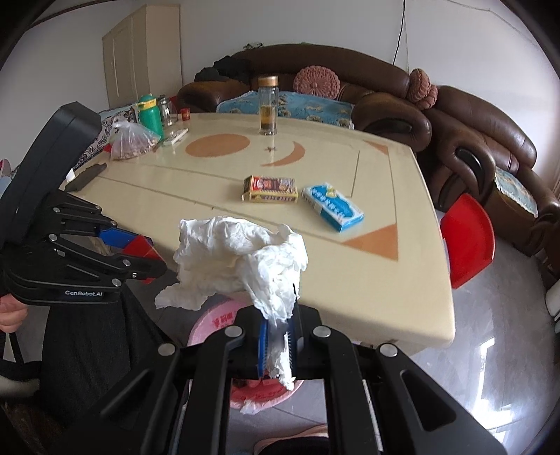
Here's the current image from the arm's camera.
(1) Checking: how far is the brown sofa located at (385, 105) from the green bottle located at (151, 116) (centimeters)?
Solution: About 113.7 centimetres.
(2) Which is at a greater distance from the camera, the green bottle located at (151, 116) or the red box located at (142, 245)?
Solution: The green bottle.
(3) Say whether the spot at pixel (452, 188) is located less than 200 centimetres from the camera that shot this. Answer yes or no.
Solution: Yes.
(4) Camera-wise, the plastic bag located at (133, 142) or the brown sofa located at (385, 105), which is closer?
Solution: The plastic bag.
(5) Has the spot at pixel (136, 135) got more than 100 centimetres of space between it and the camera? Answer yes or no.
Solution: No.
